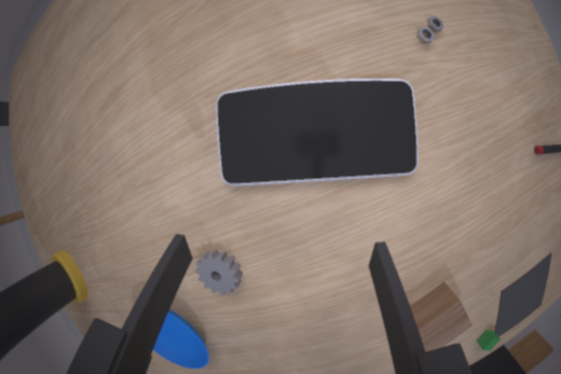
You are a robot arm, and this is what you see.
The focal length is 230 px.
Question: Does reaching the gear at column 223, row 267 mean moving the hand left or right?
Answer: Looks like left.

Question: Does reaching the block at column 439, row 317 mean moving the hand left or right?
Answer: Looks like right.

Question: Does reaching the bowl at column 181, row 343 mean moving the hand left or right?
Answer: Looks like left.

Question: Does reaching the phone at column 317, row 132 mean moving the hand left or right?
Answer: Looks like right.

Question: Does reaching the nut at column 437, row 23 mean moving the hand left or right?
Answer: Looks like right.

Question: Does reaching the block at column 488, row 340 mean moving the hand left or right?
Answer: Looks like right.

